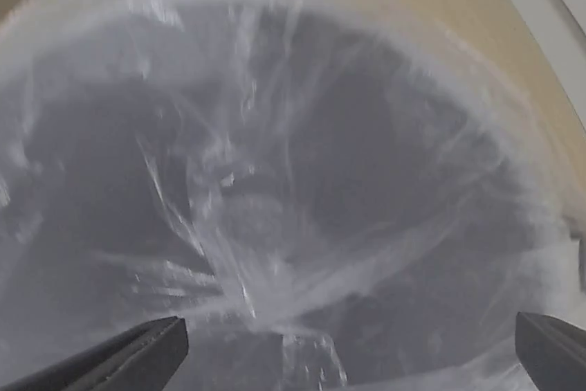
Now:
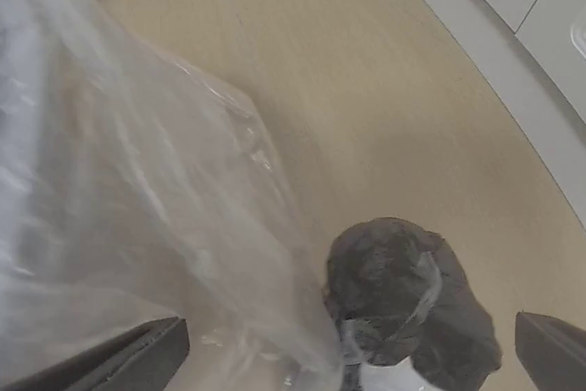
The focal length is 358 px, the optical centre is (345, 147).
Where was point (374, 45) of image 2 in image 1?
[481, 46]
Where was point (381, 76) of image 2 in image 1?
[488, 75]
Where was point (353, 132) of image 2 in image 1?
hidden
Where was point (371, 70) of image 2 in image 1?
[480, 69]
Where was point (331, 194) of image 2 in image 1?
hidden
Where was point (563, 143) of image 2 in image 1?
out of view
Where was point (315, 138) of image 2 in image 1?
hidden
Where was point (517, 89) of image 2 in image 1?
out of view
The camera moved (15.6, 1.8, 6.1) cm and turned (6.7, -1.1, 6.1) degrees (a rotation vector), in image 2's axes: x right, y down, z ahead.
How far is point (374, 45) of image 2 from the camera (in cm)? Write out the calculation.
In image 1: (481, 46)
Lens distortion: too large to triangulate
Depth ≈ 43.8 cm
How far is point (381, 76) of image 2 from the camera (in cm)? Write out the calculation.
In image 1: (488, 75)
Lens distortion: too large to triangulate
Depth ≈ 41.4 cm
